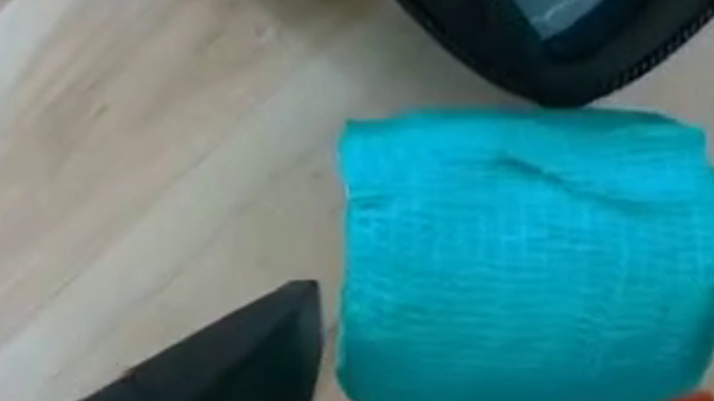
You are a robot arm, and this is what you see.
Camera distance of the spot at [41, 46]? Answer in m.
It's 0.144 m away.
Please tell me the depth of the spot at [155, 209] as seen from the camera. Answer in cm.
14.4 cm or so.
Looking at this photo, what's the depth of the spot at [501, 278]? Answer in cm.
Its depth is about 9.5 cm.
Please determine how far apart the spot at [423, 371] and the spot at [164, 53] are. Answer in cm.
Somewhere around 7.8 cm.
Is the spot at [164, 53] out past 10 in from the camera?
No
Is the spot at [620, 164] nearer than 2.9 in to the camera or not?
No
